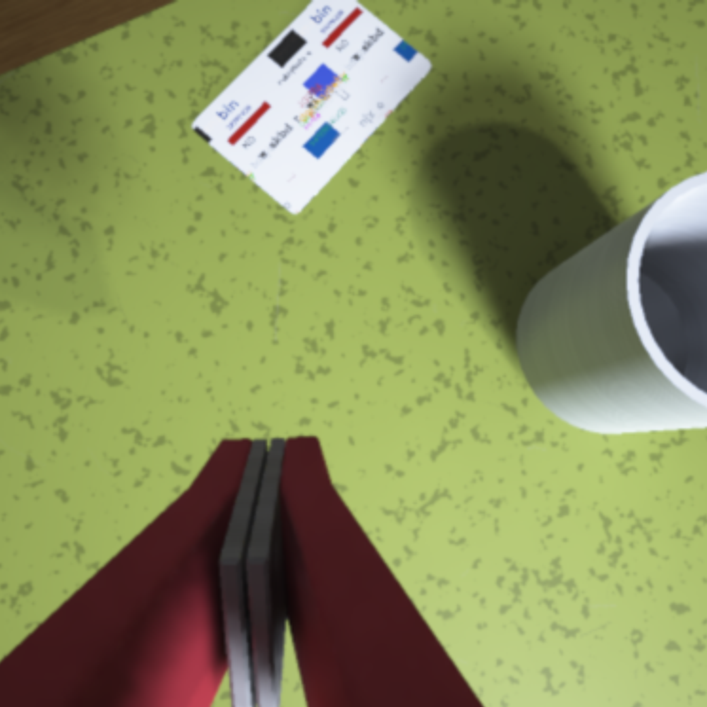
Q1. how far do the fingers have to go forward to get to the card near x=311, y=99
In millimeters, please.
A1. Approximately 159 mm.

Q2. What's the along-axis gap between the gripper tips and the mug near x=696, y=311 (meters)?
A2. Close to 0.122 m.

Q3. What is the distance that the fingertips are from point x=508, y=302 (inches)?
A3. roughly 6.2 in

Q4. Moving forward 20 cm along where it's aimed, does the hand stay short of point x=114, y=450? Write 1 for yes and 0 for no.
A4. 0

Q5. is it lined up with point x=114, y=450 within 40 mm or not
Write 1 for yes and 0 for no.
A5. 0

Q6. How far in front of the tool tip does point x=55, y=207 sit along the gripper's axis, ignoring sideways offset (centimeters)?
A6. Roughly 13.6 cm.

